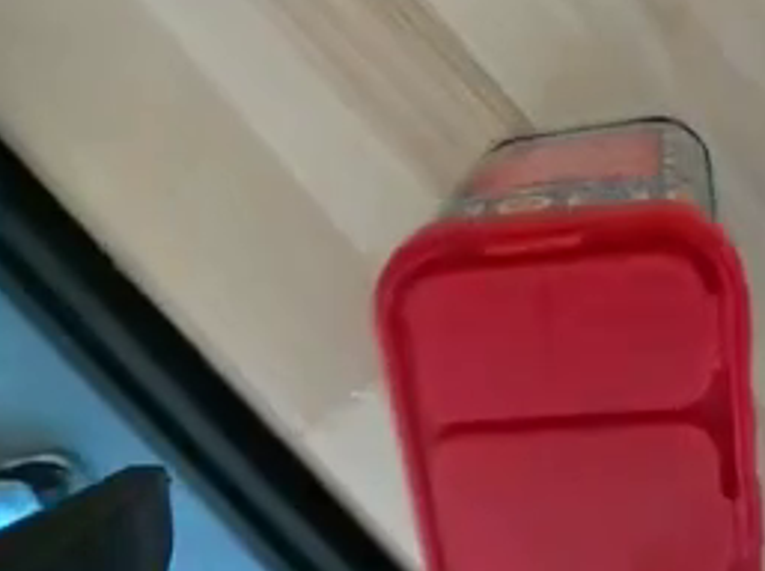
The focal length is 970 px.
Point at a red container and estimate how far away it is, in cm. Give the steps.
Location: (567, 292)
Opposite edges: (400, 425), (750, 375)
Size in pixels = √((750 - 400)² + (425 - 375)²) = 354 px
Real size ≈ 4.7 cm
Depth = focal length × real size / size in pixels = 970 × 4.7 / 354 = 12.9 cm
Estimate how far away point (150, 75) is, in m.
0.209
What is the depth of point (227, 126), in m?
0.209
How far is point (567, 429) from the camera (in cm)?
12.6
